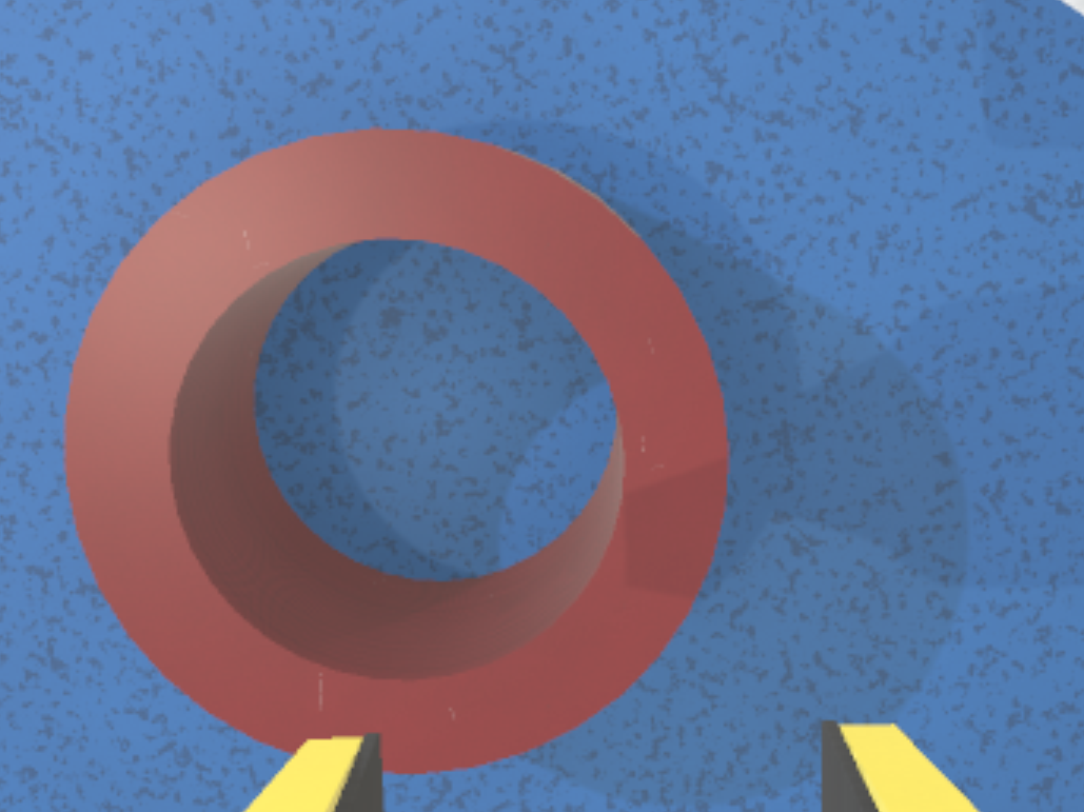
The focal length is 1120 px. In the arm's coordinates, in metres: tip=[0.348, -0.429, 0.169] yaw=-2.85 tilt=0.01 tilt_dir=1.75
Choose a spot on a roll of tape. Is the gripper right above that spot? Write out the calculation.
Roll of tape: at (304, 601)
Where the gripper would land: (595, 470)
Offset right in the picture: about -0.056 m
Offset up in the picture: about -0.016 m
Picture right, in the arm's axes = (cos(yaw), sin(yaw)) = (cos(-2.85), sin(-2.85)) = (-0.958, -0.287)
Picture up, in the arm's axes = (-sin(yaw), cos(yaw)) = (0.287, -0.958)
Move = offset right * picture right + offset up * picture up = -0.056 * (-0.958, -0.287) + (-0.016) * (0.287, -0.958) = (0.049, 0.031) m
New position = tip + move = (0.348, -0.429) + (0.049, 0.031) = (0.397, -0.398) m
Distance to move = sqrt(0.049^2 + 0.031^2) = 0.058 m
Lined up (within 0.02 m)? 0.058 >= 0.02, so no
